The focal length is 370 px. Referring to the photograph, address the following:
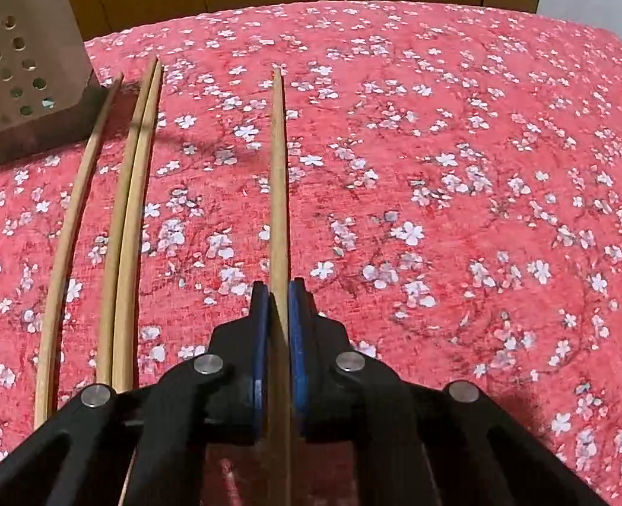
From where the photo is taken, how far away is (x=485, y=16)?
0.914ft

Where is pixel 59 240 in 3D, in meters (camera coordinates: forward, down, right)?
(0.143, -0.002, -0.117)

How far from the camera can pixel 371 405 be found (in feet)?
0.23

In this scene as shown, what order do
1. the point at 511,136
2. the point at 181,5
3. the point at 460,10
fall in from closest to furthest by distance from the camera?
the point at 511,136 < the point at 460,10 < the point at 181,5

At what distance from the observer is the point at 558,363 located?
0.375 ft

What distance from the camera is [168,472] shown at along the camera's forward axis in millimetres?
52

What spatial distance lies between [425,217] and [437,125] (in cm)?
6.7

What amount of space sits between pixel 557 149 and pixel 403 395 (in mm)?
185

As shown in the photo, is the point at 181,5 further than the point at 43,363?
Yes

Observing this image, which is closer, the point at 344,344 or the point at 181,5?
the point at 344,344

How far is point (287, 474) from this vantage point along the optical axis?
10.0 cm

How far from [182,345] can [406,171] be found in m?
0.12

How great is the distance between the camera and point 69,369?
0.12m

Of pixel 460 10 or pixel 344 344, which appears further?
pixel 460 10

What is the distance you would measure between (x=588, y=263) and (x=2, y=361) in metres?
0.27

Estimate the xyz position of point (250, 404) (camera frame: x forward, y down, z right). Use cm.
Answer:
(7.3, 3.3, -1.2)

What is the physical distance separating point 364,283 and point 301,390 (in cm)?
6.5

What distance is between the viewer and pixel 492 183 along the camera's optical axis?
0.16 metres

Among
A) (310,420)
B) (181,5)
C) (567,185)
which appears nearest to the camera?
(310,420)

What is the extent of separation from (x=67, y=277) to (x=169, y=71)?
161 millimetres

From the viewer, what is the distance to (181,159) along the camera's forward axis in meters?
0.17

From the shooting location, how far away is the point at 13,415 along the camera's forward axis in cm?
10.1

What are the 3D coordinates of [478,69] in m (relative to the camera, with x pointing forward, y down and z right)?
(0.220, -0.126, 0.124)
